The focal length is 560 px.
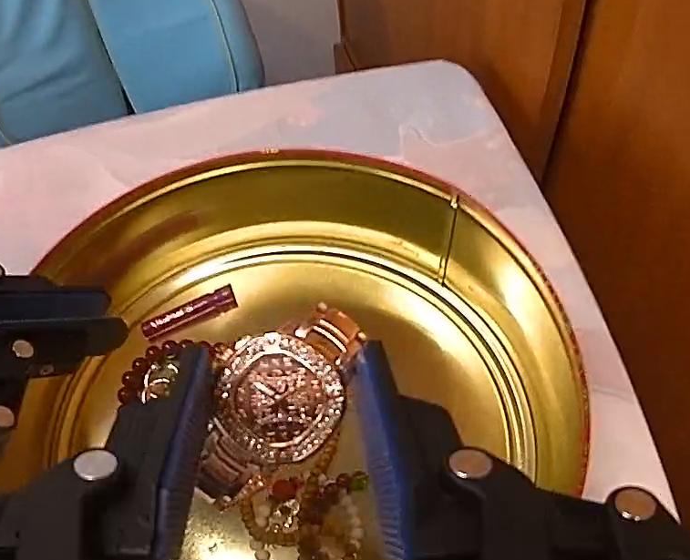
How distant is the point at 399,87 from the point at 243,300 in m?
0.225

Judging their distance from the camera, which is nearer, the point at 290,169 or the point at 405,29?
the point at 290,169

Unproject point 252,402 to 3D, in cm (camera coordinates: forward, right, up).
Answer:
(12.6, -2.1, -2.9)

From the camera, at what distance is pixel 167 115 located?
16.85 inches

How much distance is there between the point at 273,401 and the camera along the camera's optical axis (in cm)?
12.5

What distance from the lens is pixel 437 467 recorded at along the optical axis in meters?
0.083

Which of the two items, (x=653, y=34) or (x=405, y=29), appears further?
(x=405, y=29)

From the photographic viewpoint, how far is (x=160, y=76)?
72.0cm

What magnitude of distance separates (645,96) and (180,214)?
11.63 inches

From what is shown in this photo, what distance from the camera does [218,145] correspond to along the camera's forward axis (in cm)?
40.4

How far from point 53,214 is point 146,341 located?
14.8 cm

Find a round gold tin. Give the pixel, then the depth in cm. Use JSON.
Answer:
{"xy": [501, 250], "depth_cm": 25.9}

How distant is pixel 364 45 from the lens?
0.949m

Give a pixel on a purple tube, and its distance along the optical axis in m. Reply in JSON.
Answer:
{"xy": [191, 311], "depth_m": 0.314}

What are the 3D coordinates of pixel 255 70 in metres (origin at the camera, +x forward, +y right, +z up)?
(0.721, -0.119, 0.285)

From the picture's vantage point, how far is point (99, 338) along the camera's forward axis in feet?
0.598

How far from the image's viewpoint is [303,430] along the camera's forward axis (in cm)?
12.3

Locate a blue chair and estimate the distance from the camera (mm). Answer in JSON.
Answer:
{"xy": [100, 23], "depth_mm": 663}

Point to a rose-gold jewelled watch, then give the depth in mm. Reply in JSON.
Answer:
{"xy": [280, 402], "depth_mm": 125}

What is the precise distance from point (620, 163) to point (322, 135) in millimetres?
220

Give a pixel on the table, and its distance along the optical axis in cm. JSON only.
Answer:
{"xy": [9, 196], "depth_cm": 39.2}

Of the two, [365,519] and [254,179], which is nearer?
[365,519]
